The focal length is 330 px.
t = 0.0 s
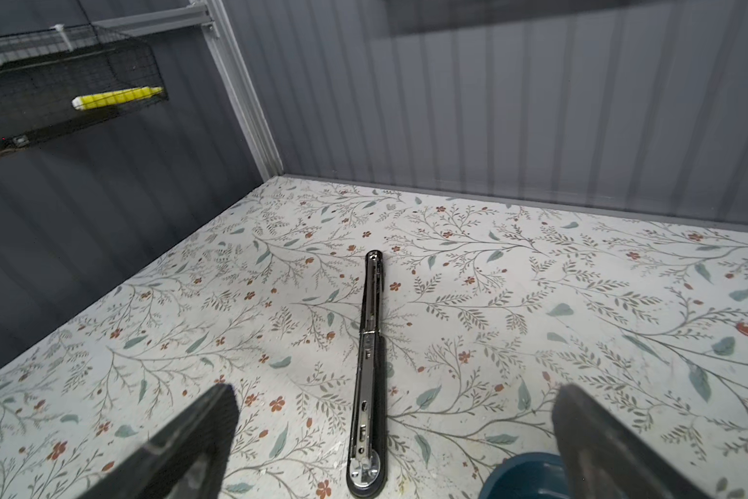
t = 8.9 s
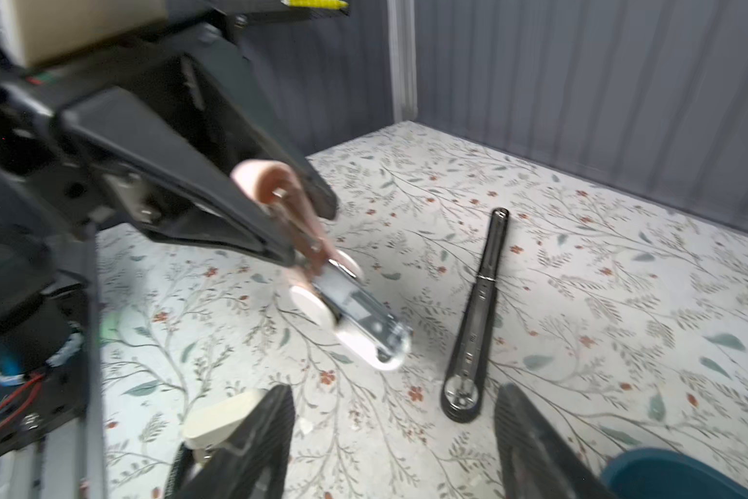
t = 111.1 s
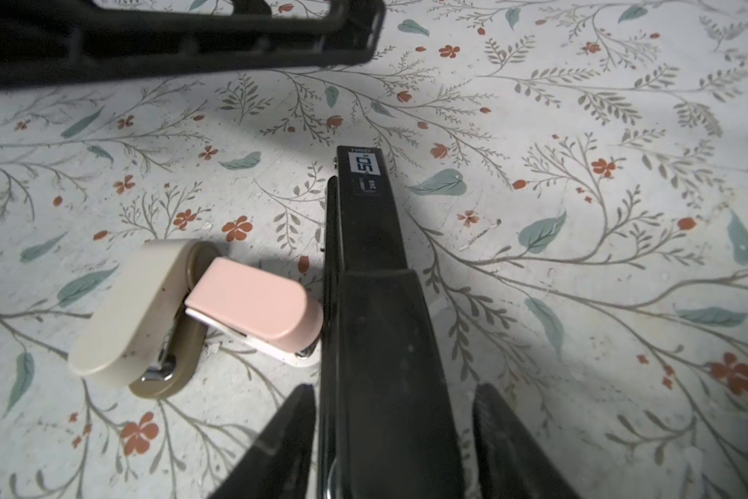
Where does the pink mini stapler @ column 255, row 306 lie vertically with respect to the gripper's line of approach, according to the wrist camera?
up: 0.2 centimetres
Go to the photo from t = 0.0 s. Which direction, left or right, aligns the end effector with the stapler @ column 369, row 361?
left
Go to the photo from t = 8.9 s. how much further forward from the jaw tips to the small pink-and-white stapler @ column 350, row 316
about 5.4 centimetres
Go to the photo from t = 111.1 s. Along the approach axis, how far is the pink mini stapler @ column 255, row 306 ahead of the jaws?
about 3.7 centimetres
